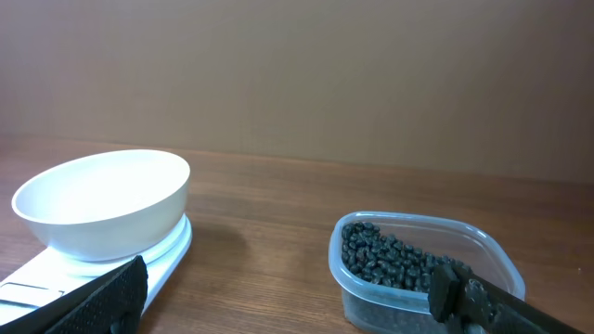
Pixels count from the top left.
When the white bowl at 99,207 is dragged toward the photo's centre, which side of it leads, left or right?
right
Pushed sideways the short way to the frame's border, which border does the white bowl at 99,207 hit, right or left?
left
